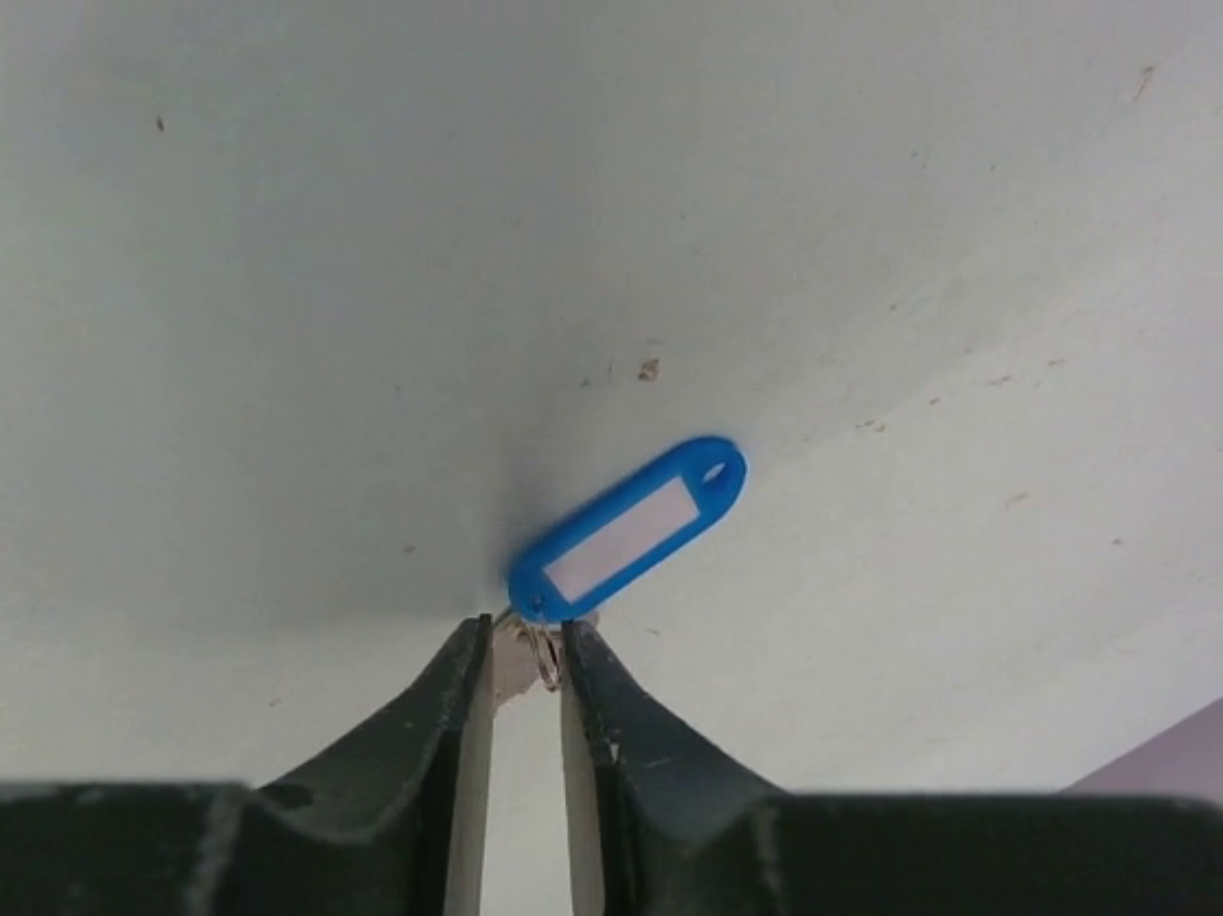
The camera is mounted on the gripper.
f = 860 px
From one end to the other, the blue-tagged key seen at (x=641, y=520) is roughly 49 millimeters.
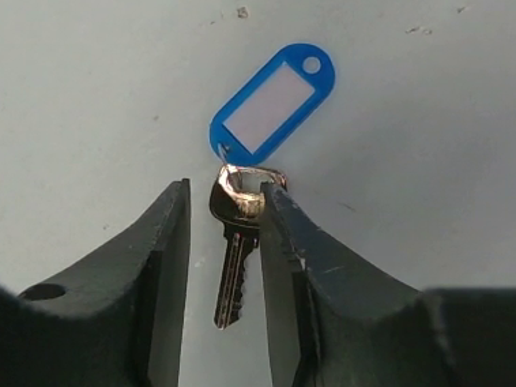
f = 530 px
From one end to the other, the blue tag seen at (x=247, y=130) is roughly 48 millimeters.
